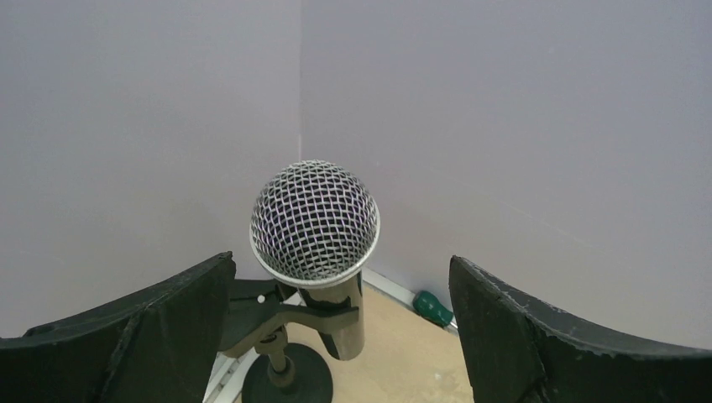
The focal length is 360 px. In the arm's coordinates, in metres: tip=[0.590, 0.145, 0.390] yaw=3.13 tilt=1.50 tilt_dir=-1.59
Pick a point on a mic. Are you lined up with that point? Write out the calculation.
Mic: pixel (315, 226)
Where the gripper would land if lowered vertically: (342, 263)
Offset right in the picture ~ -0.011 m
Offset up in the picture ~ 0.007 m
Picture right, in the arm's axes = (cos(yaw), sin(yaw)) = (cos(3.13), sin(3.13)) = (-1.000, 0.012)
Picture up, in the arm's axes = (-sin(yaw), cos(yaw)) = (-0.012, -1.000)
Move = offset right * picture right + offset up * picture up = -0.011 * (-1.000, 0.012) + 0.007 * (-0.012, -1.000) = (0.011, -0.007) m
Target = tip + move = (0.590, 0.145) + (0.011, -0.007) = (0.601, 0.138) m
Distance to move = sqrt(0.011**2 + (-0.007)**2) = 0.013 m
Lined up (within 0.02 m)? 0.013 < 0.02, so yes
